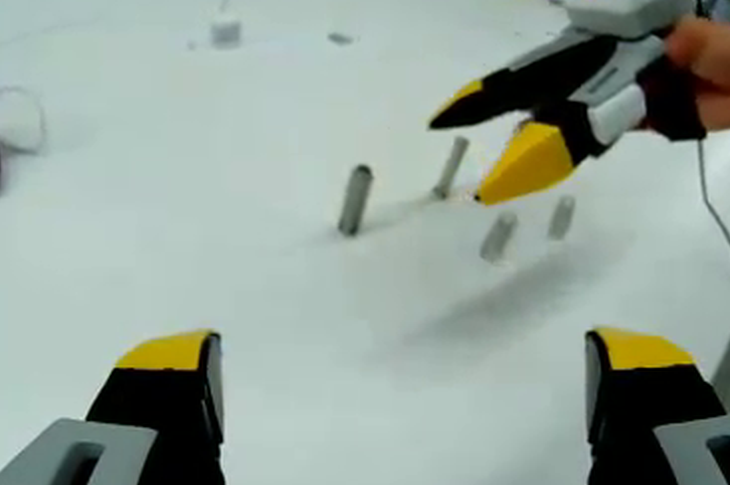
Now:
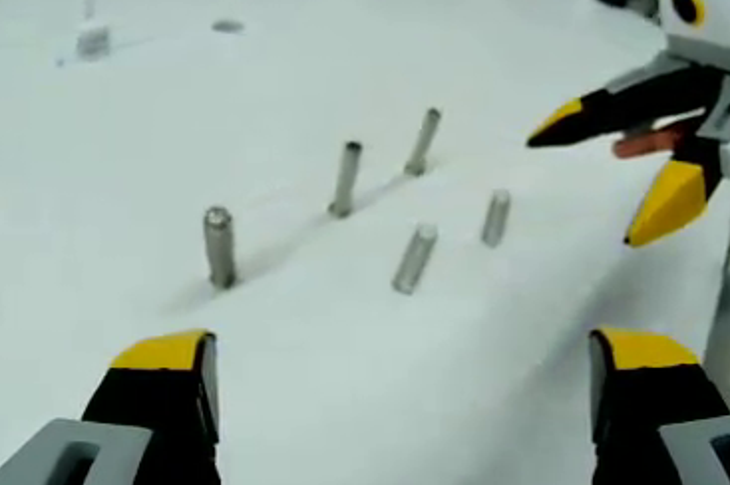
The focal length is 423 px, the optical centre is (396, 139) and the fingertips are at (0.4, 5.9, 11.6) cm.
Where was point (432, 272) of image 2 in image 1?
[510, 249]
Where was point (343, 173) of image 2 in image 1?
[449, 162]
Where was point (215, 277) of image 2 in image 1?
[344, 224]
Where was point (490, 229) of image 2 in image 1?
[557, 226]
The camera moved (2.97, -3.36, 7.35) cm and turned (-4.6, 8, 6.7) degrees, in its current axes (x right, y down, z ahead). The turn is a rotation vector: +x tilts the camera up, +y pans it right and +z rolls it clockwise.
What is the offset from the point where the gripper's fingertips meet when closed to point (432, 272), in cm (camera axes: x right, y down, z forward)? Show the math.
Match in image 1: (510, 249)
Lens distortion: small
Without the rotation = (510, 249) rotated by (4.6, -8, -6.7) degrees = (457, 201)
Shift in y = 201 − 272 = -71 px
Pixels from centre = 201 − 139 = 62 px
Depth = (focal length × move down − pixels from centre × move ahead) / shift = (423 × (-3.36) − 62 × 7.35) / (-71) = (-1421.28 − 455.7) / (-71) = -1876.98 / (-71) = 26.4 cm
Right of the camera ≈ 2.3 cm
Down from the camera ≈ 8.6 cm
Offset = (right, down, depth) − fingertips = (2.3, 8.6, 26.4) − (0.4, 5.9, 11.6) = (1.9, 2.7, 14.8) cm
Between the fingers? no
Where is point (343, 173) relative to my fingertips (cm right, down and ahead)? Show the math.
Match in image 1: (449, 162)
Lens distortion: small
Without the rotation = (449, 162) rotated by (4.6, -8, -6.7) degrees = (390, 125)
Shift in y = 125 − 173 = -48 px
Pixels from centre = 125 − 139 = -14 px
Depth = (focal length × move down − pixels from centre × move ahead) / shift = (423 × (-3.36) − (-14) × 7.35) / (-48) = (-1421.28 − (-102.9)) / (-48) = -1318.38 / (-48) = 27.5 cm
Right of the camera = (x − centre x) × depth / focal length = (343 − 396) × 27.5 / 423 = -3.4 cm
Down from the camera = (y − centre y) × depth / focal length = (173 − 139) × 27.5 / 423 = 2.2 cm
Offset = (right, down, depth) − fingertips = (-3.4, 2.2, 27.5) − (0.4, 5.9, 11.6) = (-3.8, -3.7, 15.9) cm
Between the fingers? no
